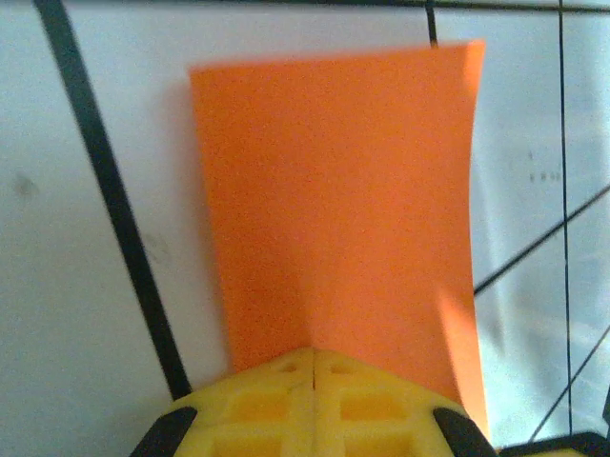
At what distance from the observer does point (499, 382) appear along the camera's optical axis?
0.534 ft

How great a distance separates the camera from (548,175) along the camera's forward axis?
0.175 m

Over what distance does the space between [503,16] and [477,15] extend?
0.74 inches

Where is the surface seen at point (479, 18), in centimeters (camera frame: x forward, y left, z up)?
(12.9, -6.1, 7.3)

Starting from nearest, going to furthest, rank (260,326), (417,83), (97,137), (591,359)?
(97,137)
(260,326)
(417,83)
(591,359)

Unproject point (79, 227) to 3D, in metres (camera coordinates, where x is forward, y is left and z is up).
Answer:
(0.063, 0.037, 0.001)

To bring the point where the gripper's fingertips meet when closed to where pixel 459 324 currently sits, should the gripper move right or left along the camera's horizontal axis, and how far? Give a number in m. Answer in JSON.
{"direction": "right", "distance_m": 0.055}

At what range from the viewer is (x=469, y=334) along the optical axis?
14.0 cm

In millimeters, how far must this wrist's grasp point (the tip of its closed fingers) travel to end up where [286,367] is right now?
15

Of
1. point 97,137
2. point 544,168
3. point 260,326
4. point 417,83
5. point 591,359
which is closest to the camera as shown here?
point 97,137

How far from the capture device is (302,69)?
8.4cm

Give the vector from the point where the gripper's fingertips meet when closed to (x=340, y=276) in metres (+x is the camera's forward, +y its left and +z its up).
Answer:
(0.002, -0.008, 0.023)

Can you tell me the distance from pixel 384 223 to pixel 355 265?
0.015 m

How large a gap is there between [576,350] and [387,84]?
0.215 m

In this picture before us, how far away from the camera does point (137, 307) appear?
69 mm

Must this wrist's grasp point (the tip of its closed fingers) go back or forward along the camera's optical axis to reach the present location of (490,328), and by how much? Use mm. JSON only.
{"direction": "forward", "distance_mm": 59}

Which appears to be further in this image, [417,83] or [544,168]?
[544,168]

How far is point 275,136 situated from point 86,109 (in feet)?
0.115

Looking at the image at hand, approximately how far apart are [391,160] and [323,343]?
0.052 meters

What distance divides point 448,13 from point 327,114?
6.6 cm

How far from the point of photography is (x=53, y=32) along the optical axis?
58 millimetres

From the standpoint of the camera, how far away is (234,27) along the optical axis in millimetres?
76

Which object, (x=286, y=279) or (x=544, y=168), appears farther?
(x=544, y=168)

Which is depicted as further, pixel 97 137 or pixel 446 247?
pixel 446 247

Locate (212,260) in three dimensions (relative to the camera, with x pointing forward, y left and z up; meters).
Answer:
(0.077, 0.019, -0.006)

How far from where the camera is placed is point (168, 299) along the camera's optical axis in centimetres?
7.3

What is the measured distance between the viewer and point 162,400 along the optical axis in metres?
0.073
